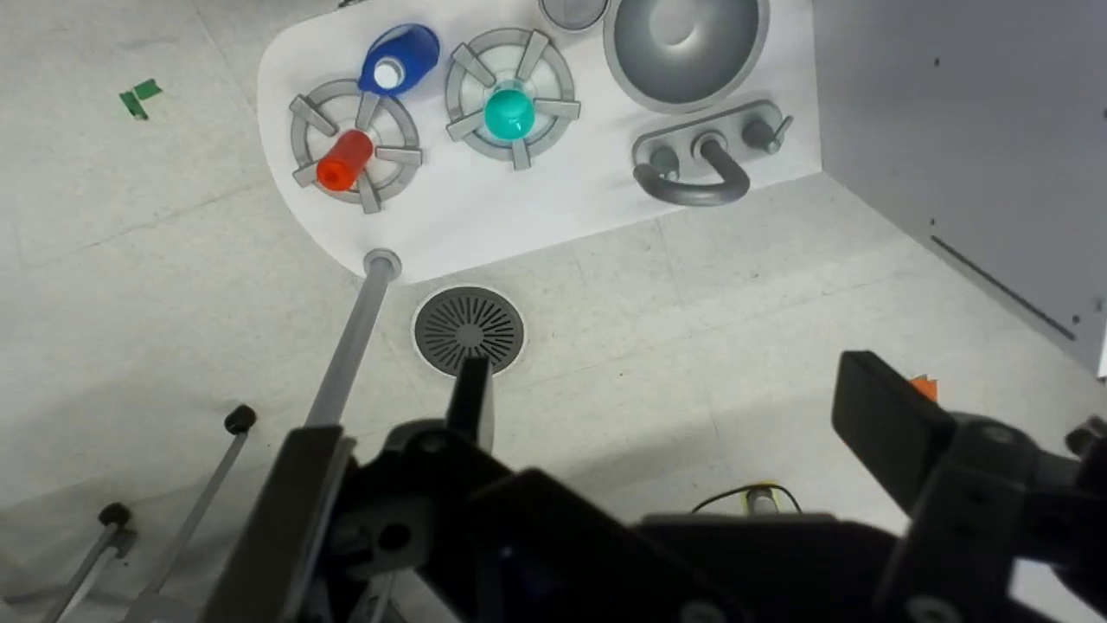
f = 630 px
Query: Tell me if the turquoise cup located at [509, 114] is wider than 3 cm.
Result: Yes.
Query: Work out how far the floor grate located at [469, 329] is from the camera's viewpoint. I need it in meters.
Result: 1.291 m.
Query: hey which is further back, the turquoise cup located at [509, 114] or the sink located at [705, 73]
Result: The sink.
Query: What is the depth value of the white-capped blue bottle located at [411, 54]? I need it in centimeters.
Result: 54.0 cm.
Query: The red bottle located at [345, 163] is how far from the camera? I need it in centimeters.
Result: 57.2 cm.
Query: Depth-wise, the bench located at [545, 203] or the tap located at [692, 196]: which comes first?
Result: The tap.
